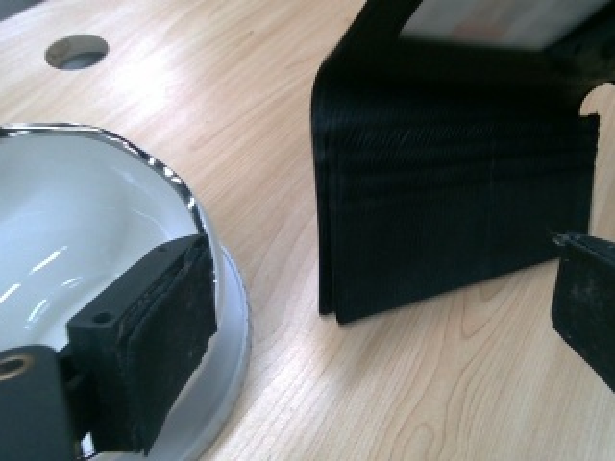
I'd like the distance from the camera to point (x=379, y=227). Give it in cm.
Its depth is about 17.8 cm.
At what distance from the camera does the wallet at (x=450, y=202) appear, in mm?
It's 194 mm away.
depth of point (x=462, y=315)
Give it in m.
0.237 m from the camera.
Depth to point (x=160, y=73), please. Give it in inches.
Depth: 13.8 in.
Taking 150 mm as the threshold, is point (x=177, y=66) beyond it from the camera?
yes
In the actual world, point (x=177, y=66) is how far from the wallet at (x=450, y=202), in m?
Around 0.270 m.
